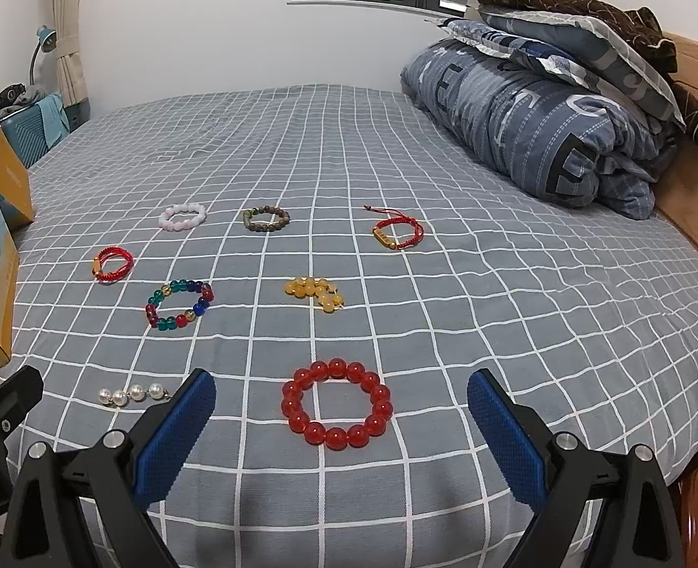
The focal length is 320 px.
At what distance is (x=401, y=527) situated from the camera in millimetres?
136

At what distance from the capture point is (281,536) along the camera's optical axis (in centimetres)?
13.0

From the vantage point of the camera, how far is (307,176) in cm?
52.4

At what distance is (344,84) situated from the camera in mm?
1076

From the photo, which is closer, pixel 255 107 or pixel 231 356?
pixel 231 356

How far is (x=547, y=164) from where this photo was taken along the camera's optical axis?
17.95 inches

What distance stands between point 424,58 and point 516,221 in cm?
81.8

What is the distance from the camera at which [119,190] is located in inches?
18.66

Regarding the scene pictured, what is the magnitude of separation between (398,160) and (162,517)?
2.215 ft

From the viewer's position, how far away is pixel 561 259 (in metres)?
0.344

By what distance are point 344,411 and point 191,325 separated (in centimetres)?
14.7

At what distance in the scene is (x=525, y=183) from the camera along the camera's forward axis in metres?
0.545

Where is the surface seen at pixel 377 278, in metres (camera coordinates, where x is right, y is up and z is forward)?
(0.028, 0.005, 0.309)

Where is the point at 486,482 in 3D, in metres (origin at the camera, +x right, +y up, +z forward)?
(0.085, -0.121, 0.154)

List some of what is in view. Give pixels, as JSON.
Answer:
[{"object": "multicoloured bead bracelet", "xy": [180, 304]}, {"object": "red bead bracelet", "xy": [337, 403]}, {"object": "pearl strand", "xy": [133, 394]}, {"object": "yellow bead bracelet", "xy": [319, 292]}]

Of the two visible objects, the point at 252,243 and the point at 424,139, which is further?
the point at 424,139

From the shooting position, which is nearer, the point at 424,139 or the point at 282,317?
the point at 282,317

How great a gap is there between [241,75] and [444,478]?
4.420 ft
